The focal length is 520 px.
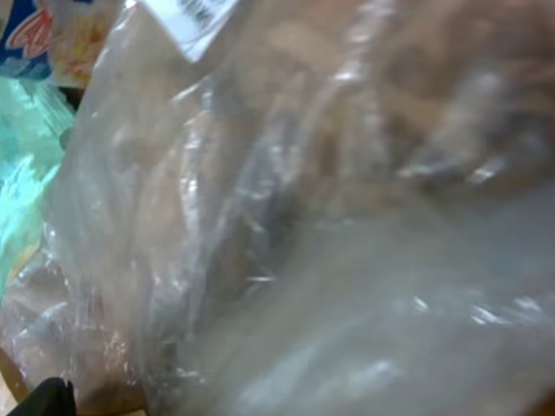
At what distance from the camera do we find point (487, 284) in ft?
0.260

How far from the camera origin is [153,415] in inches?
4.21

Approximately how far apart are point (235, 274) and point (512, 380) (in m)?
0.047

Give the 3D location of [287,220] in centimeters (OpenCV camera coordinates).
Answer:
(0.1, 0.2, 9.4)

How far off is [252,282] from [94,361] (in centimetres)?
4.4

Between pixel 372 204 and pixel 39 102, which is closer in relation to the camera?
pixel 372 204

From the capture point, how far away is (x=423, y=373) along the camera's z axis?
0.080m

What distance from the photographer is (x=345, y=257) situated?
0.090 metres

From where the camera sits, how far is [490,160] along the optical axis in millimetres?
79

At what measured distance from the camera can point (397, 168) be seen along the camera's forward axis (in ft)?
0.280

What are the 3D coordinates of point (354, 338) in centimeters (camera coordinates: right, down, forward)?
(1.2, 2.1, 8.6)

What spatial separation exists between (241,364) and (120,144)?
0.054m

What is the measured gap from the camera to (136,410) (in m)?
0.109

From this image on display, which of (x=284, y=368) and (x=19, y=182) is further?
(x=19, y=182)

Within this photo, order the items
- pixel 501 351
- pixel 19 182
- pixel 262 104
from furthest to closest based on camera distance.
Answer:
pixel 19 182
pixel 262 104
pixel 501 351

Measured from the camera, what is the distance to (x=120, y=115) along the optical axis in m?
0.114

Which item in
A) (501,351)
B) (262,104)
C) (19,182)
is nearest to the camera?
(501,351)

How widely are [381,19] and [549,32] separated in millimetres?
24

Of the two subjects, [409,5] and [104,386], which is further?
[104,386]

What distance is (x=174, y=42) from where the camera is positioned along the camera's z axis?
109 millimetres

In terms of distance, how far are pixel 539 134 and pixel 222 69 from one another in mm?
57

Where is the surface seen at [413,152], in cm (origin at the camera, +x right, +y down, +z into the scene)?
(2.1, -0.9, 8.4)

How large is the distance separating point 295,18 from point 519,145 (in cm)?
4.5
